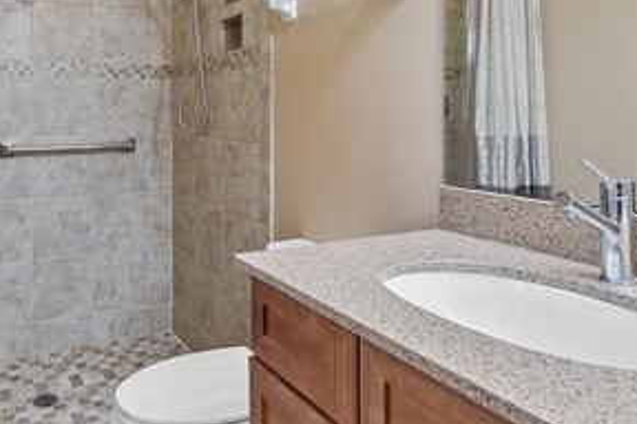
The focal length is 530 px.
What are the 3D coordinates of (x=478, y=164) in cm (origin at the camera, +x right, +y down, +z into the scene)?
(33, -12, 132)

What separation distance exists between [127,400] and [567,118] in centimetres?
113

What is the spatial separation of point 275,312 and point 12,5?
2.01m

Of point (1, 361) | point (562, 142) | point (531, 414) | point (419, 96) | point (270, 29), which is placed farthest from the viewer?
point (1, 361)

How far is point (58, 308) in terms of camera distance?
2429mm

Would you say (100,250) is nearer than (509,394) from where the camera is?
No

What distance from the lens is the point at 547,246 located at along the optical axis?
1.19 metres

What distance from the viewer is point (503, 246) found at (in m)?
1.24

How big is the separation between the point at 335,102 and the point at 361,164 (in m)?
0.21

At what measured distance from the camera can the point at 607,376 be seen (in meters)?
0.66

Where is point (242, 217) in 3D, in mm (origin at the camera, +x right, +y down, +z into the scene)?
(-319, 15, 2111)

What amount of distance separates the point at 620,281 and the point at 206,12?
72.3 inches

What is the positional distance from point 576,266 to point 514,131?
309 millimetres

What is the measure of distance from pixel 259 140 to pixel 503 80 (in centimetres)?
92

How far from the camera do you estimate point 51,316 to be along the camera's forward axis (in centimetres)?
241

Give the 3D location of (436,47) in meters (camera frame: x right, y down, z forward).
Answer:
(0.26, -0.40, 1.34)

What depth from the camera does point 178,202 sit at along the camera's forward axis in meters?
2.64

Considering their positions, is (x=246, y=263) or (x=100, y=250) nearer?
(x=246, y=263)

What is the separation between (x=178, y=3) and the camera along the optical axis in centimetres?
248

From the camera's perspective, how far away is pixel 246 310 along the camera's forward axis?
2.09 meters

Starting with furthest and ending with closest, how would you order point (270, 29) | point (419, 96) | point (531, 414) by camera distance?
point (270, 29) → point (419, 96) → point (531, 414)

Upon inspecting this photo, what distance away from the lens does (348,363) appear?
807mm

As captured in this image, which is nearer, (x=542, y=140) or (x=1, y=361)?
(x=542, y=140)
